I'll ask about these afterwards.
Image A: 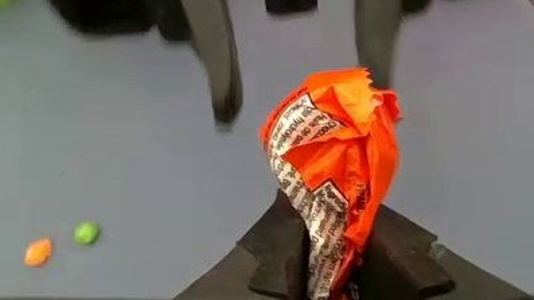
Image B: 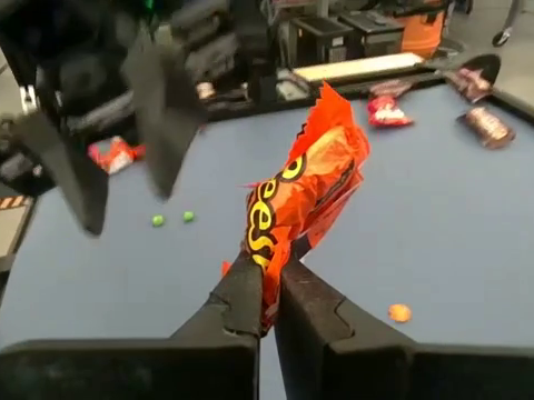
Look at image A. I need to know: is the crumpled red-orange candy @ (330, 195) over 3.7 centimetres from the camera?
yes
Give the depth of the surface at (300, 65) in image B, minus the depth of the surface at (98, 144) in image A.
209.6 centimetres
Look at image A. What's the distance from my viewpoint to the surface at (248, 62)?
37.7 centimetres
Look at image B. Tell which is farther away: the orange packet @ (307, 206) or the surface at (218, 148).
the surface at (218, 148)
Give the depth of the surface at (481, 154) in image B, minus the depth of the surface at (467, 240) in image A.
26.0 centimetres
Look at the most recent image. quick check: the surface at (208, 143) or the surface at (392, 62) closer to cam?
the surface at (208, 143)
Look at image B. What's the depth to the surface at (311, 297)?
7.6 centimetres
